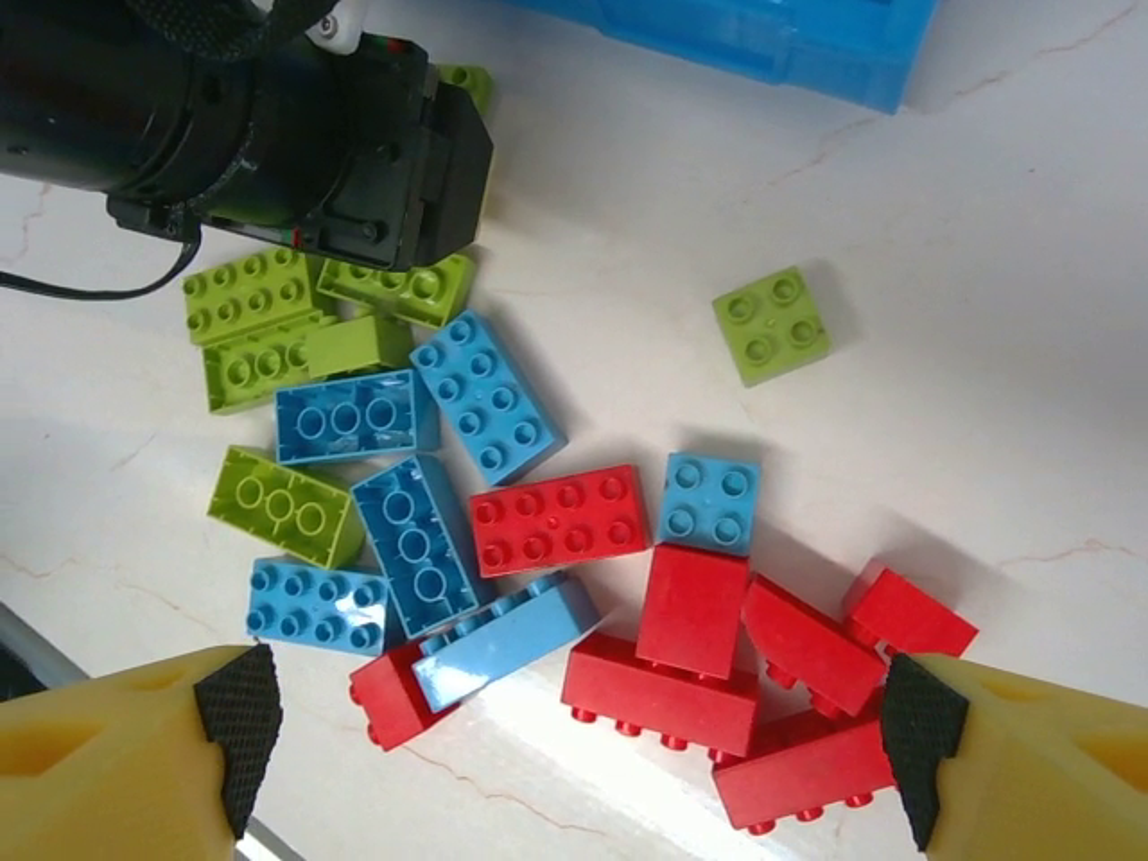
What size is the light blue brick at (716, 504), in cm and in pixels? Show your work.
Actual size ≈ 3.1 cm
Endpoints: (664, 496), (754, 511)
Size in the image = √((754 − 664)² + (511 − 496)²) = 91 px
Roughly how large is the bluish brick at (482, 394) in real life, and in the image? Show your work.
Actual size ≈ 6.3 cm
Endpoints: (442, 332), (530, 467)
Size in the image = √((530 − 442)² + (467 − 332)²) = 161 px
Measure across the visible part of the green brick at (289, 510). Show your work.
Actual size ≈ 3.1 cm
Endpoints: (276, 545), (304, 473)
Size in the image = √((304 − 276)² + (545 − 473)²) = 77 px
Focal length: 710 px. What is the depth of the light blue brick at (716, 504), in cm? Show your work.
Depth = focal length × actual size ÷ size in the image = 710 × 3.1 ÷ 91 = 24.2 cm
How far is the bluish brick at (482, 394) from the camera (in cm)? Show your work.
Depth = focal length × actual size ÷ size in the image = 710 × 6.3 ÷ 161 = 27.8 cm
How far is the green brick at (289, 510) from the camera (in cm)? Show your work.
Depth = focal length × actual size ÷ size in the image = 710 × 3.1 ÷ 77 = 28.6 cm
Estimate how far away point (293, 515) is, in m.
0.288
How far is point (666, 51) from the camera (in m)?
0.259
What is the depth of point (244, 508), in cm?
29.8
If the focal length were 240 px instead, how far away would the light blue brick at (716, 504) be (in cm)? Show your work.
Depth = focal length × actual size ÷ size in the image = 240 × 3.1 ÷ 91 = 8.2 cm
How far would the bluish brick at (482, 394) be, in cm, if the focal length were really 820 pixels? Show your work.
Depth = focal length × actual size ÷ size in the image = 820 × 6.3 ÷ 161 = 32.1 cm
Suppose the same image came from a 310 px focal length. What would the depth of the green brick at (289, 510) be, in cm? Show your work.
Depth = focal length × actual size ÷ size in the image = 310 × 3.1 ÷ 77 = 12.5 cm
